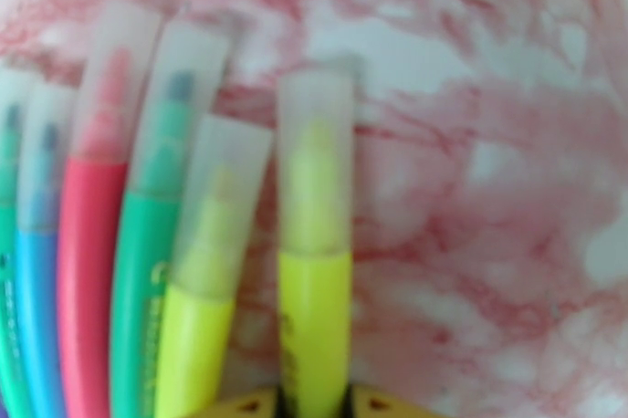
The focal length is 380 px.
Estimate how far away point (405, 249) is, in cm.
8.6
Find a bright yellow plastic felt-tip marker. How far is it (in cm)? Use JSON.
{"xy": [229, 156], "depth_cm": 7.6}
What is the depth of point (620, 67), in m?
0.077
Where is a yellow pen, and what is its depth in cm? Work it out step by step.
Pixel: (313, 97)
Edge pixels: (279, 288), (350, 288)
Span in the image = 350 - 279 = 71 px
True span ~ 1.5 cm
Depth = focal length * true span / span in the image = 380 * 1.5 / 71 = 8.0 cm
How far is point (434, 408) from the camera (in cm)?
9.4
